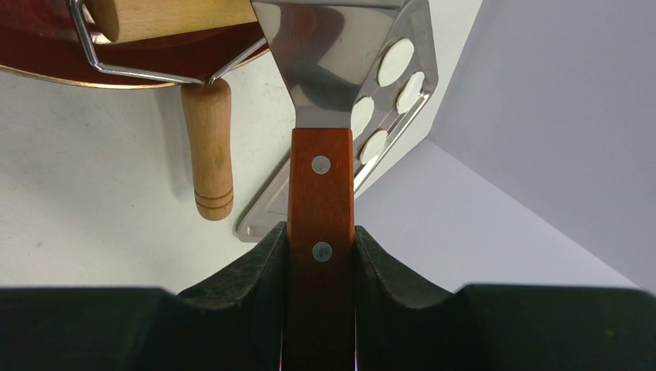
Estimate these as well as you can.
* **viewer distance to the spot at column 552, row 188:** 63.8 cm
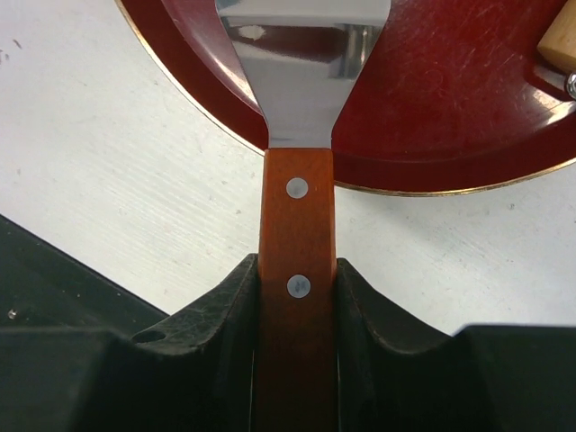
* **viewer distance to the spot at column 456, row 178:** 20.1 cm
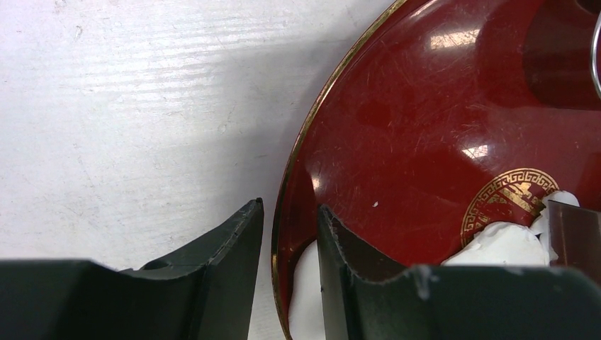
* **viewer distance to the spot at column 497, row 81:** 16.1 cm
